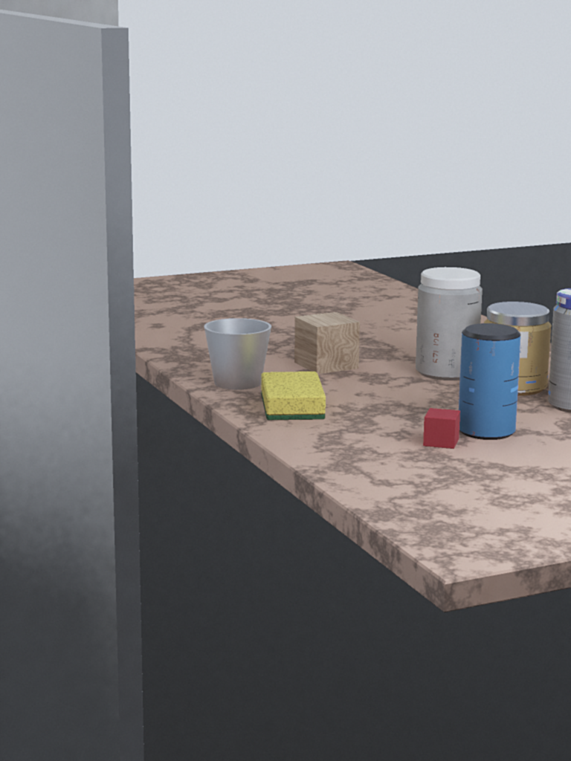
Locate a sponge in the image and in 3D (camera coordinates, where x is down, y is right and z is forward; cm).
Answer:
(293, 396), at (1.9, 0.9, 172.5)

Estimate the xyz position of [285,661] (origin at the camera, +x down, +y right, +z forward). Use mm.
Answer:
(558, 1, 2919)

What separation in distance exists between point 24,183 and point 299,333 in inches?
29.08

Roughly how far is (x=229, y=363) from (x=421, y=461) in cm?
34.4

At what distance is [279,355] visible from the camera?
201.2cm

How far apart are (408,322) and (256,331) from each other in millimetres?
383

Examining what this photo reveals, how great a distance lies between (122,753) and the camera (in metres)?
1.18

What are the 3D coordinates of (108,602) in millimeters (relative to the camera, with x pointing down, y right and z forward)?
(176, -140, 1165)

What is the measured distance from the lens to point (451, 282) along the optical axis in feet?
6.11

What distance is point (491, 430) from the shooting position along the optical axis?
1.66m

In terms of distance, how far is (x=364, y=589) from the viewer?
3.25 metres

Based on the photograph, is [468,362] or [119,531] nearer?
[119,531]

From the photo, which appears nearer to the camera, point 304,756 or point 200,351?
point 200,351

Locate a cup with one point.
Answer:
(237, 351)

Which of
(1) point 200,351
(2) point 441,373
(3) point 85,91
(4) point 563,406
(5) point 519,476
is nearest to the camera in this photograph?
(3) point 85,91

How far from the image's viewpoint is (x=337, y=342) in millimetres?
1927

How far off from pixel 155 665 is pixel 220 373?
3.961 ft

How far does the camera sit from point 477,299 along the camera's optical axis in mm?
1881

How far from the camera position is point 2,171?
1.34 metres
